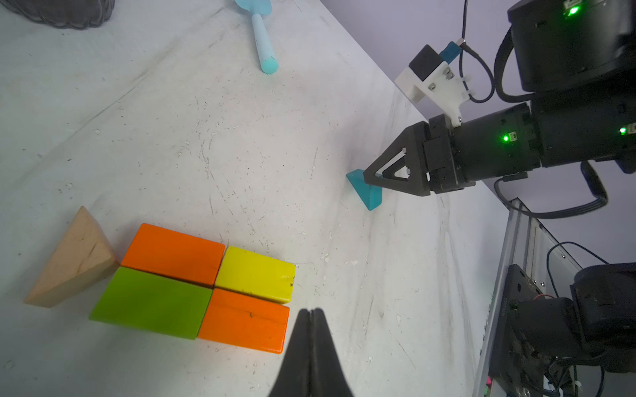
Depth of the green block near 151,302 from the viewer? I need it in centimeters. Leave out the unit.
14.4
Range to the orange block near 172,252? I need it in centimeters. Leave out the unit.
16.2
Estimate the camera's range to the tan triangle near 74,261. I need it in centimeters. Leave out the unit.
13.8
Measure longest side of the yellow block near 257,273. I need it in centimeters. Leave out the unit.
5.9
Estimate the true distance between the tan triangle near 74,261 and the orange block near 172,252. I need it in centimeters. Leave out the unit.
5.2
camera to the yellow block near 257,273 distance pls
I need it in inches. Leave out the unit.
7.1
